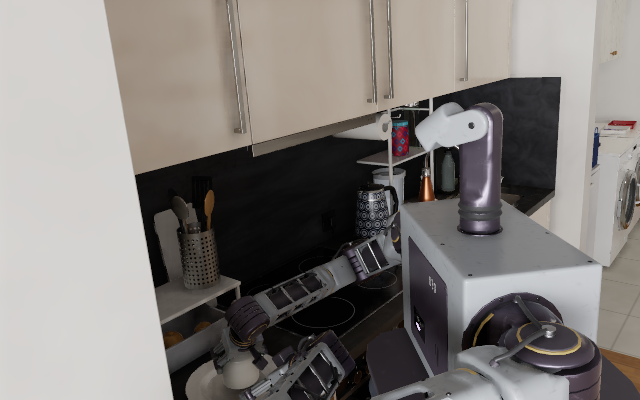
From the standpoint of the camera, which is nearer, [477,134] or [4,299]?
[4,299]

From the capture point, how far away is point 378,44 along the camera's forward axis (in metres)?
1.832

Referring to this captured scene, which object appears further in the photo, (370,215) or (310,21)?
(370,215)

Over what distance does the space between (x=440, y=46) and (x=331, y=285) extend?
1273mm

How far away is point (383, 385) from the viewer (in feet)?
2.907

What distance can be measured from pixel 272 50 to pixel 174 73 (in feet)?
1.069

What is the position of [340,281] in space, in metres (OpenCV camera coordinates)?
(0.051, 0.202, 1.334)

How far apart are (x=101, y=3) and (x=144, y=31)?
0.689 metres

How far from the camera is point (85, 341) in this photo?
542 mm

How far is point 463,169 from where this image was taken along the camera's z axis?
2.660ft

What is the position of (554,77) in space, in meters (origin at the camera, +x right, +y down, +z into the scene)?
(1.147, -0.599, 2.637)

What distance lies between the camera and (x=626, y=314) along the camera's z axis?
329.5 cm

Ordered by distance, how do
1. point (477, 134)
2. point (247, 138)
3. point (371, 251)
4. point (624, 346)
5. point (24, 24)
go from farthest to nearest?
point (624, 346)
point (247, 138)
point (371, 251)
point (477, 134)
point (24, 24)

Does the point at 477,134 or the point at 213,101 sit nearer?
the point at 477,134

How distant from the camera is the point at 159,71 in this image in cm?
119.6

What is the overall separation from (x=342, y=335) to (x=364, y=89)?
80.4 centimetres

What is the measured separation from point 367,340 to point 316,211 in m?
0.791

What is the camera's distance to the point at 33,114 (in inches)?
18.75

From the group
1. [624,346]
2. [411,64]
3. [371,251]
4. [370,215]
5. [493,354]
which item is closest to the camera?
[493,354]

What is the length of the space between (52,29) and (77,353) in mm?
310

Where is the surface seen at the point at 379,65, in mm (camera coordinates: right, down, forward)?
(204, -462, 1852)

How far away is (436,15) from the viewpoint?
211.0 centimetres

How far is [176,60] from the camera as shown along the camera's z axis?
122.6 cm
